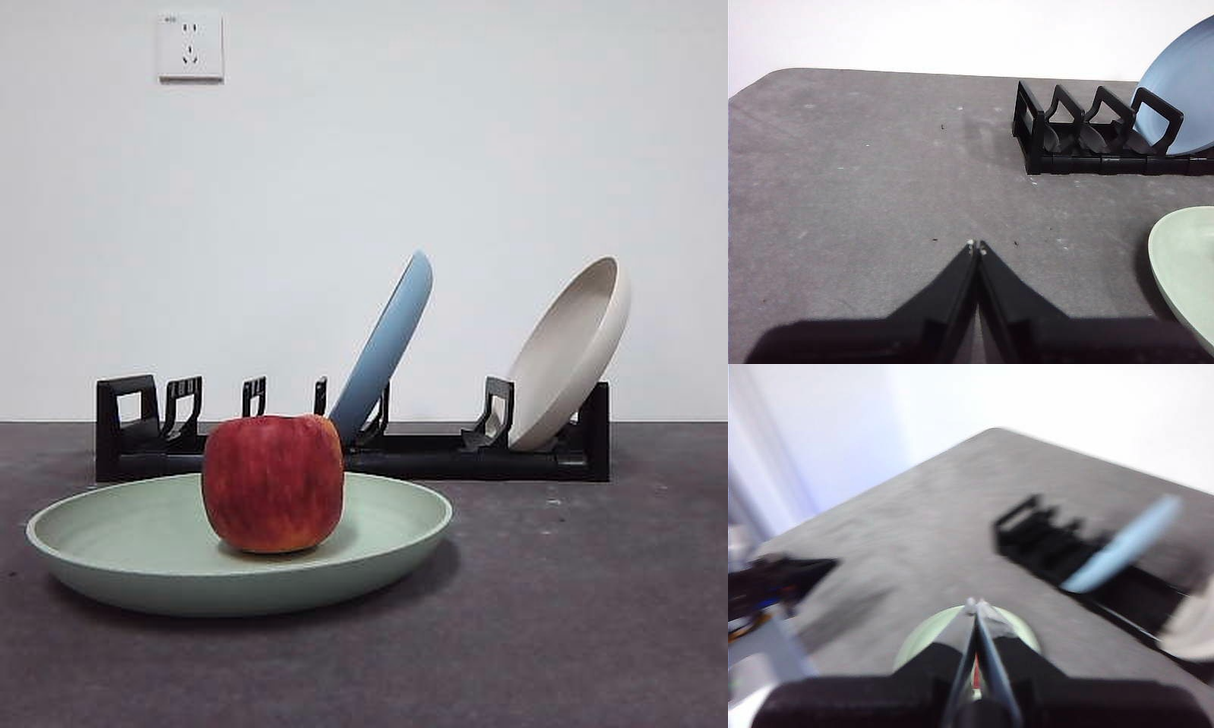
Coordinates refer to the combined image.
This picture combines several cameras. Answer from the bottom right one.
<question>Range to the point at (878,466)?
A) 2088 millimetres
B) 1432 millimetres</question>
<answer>B</answer>
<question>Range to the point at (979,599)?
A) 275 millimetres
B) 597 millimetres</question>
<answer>B</answer>
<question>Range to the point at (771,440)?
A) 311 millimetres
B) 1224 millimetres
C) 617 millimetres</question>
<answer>B</answer>
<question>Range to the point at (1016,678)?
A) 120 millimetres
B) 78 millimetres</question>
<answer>B</answer>
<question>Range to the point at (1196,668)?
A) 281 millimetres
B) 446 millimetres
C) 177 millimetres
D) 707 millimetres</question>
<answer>B</answer>
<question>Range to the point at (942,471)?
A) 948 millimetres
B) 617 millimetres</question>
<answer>A</answer>
